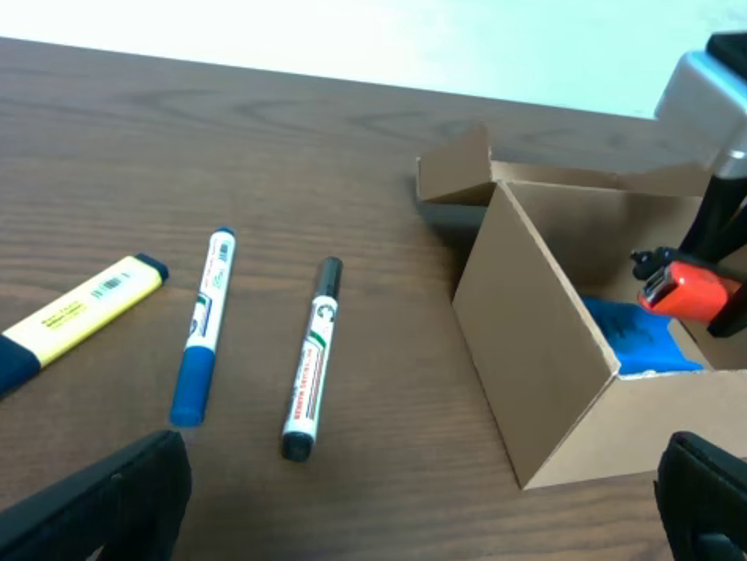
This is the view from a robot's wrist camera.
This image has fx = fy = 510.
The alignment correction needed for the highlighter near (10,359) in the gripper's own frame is 187 millimeters left and 62 millimeters down.
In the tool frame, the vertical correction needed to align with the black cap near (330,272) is 68 millimeters down.
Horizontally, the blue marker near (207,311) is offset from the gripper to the left.
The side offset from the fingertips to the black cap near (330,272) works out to 57 millimeters left.
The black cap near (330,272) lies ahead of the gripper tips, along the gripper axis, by 223 millimeters.
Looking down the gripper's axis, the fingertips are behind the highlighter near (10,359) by 120 millimeters.
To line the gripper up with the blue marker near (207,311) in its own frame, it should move 115 millimeters left and 66 millimeters down.
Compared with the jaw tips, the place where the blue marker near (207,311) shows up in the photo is higher.
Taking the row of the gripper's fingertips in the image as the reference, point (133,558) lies below it.
